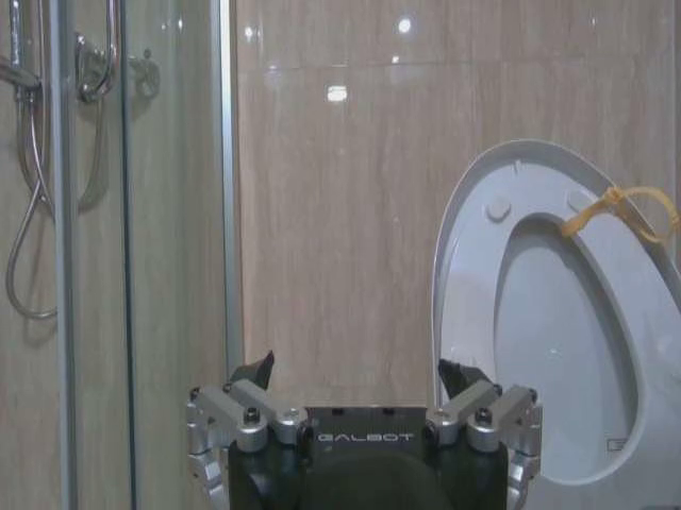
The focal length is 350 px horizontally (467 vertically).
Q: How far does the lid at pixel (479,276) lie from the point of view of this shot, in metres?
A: 0.541 metres
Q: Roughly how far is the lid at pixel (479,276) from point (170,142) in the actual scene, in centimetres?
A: 56.9 centimetres
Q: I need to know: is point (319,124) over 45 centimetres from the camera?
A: Yes
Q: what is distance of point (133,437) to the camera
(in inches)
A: 20.0 inches
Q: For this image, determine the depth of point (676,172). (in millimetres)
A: 818 millimetres
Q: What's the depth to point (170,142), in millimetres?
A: 638 millimetres
